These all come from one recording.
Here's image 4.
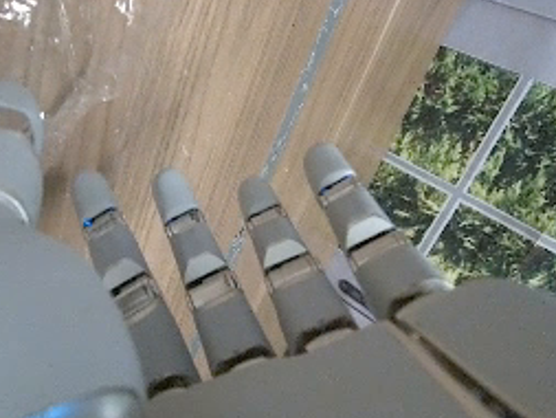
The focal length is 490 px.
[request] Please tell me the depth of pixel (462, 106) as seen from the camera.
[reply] Approximately 55.6 cm
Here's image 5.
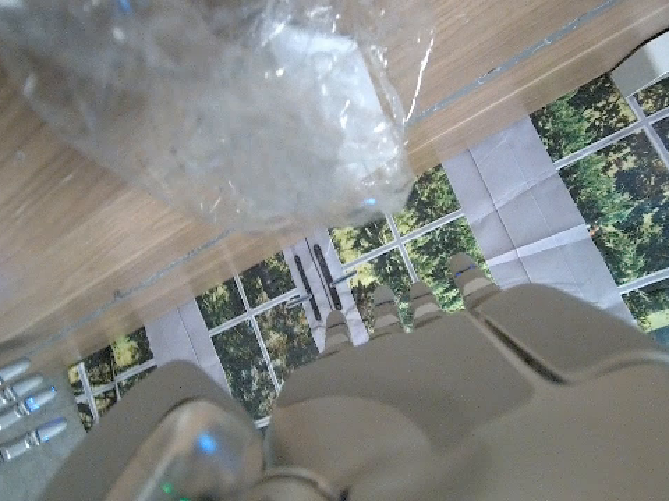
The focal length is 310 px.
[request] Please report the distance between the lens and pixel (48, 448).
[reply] Approximately 73.1 cm
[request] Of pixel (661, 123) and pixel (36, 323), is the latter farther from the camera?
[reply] Nope
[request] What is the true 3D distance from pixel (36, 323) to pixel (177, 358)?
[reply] Approximately 39.1 cm
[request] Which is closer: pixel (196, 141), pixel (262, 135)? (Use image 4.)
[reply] Pixel (196, 141)
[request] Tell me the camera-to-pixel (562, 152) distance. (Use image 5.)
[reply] Approximately 49.6 cm
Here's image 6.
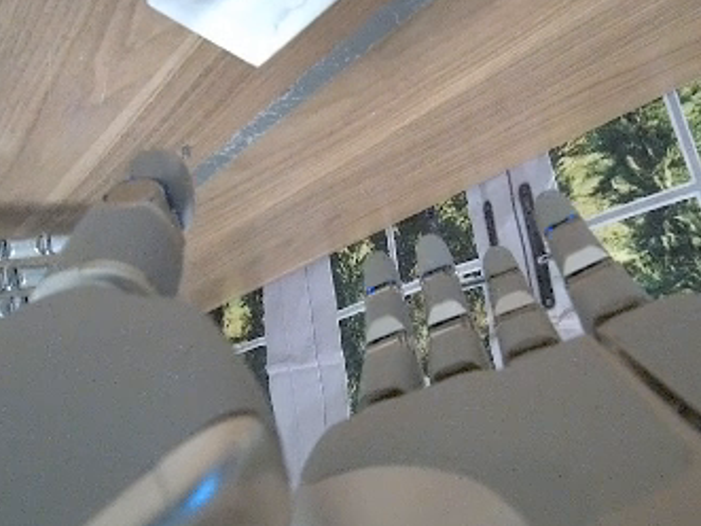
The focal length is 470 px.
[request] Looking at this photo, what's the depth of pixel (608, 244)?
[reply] Approximately 41.8 cm
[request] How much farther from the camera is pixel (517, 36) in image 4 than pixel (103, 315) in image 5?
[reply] 9.0 cm
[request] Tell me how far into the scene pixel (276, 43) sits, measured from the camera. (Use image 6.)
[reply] Approximately 21.1 cm
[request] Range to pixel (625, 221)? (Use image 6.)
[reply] Approximately 41.0 cm
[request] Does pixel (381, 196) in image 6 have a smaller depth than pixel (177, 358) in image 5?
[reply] Yep
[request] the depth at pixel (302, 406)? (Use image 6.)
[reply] Approximately 69.7 cm
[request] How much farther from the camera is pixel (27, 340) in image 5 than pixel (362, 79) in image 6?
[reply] 5.8 cm
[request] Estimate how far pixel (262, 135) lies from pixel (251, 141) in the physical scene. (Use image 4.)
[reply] Approximately 1.1 cm
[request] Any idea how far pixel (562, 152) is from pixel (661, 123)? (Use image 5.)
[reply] Approximately 13.0 cm
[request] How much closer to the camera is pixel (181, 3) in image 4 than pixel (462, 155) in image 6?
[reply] 24.8 cm
